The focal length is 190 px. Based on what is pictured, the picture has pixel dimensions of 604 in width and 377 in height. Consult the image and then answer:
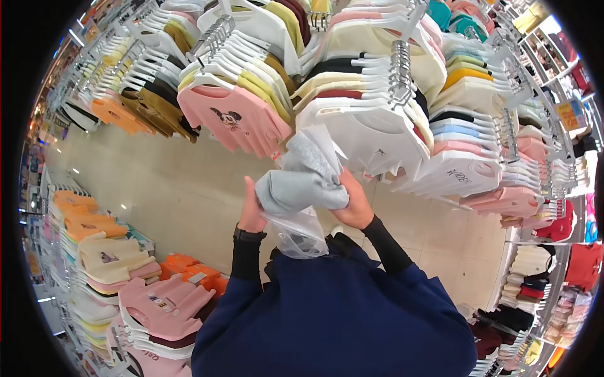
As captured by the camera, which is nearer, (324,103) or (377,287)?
(377,287)

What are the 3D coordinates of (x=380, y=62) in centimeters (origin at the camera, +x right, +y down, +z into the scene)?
(19.4, -40.0, 45.6)

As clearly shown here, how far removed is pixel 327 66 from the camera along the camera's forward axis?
51.7cm

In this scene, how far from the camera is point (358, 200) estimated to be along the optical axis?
13.78 inches

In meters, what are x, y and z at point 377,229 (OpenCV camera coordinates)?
(0.130, 0.073, 0.391)

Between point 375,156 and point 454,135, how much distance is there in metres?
0.331

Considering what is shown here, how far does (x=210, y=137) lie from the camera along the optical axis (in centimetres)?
155.5

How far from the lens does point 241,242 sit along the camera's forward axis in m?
0.372

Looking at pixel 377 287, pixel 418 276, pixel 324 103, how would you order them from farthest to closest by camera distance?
pixel 324 103
pixel 418 276
pixel 377 287

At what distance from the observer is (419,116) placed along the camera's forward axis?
493 millimetres

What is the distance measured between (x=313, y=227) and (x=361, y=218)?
142 millimetres

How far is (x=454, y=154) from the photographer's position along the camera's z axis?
514 mm

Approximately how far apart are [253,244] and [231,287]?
14.5 centimetres

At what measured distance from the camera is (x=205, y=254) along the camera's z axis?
1.681 m

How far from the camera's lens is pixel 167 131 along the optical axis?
95.6 cm

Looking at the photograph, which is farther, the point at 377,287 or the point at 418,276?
the point at 418,276

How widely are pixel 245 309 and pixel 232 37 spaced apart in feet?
2.571

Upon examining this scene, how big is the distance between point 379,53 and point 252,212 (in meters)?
0.604

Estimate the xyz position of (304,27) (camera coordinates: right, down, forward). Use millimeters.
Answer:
(-45, -637, 525)

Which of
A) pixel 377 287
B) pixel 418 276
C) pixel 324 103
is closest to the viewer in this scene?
pixel 377 287

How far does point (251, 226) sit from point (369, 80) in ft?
1.605

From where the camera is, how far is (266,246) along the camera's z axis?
73.7 centimetres
